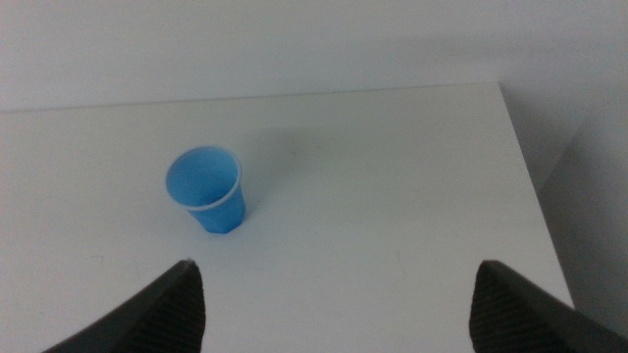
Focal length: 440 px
the cup at (x=208, y=191) forward offset from fingertips along the approach axis: 0.341 metres
the cup at (x=208, y=191) lateral displacement from the gripper axis: Left by 0.120 metres
